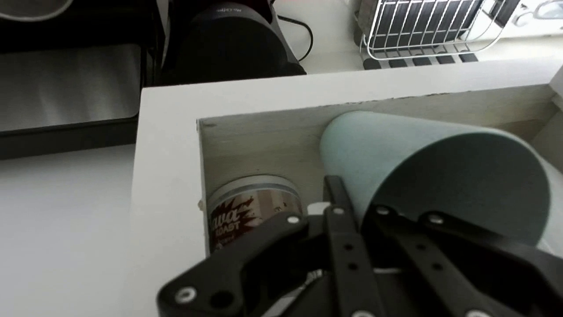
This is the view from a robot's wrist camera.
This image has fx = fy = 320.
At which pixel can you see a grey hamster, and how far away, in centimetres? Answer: I don't see the grey hamster anywhere in the frame.
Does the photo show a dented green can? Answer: No
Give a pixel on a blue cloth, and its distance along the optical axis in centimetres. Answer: I don't see the blue cloth anywhere in the frame.
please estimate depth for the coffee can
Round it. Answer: 27 cm
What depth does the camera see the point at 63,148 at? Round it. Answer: 52 cm
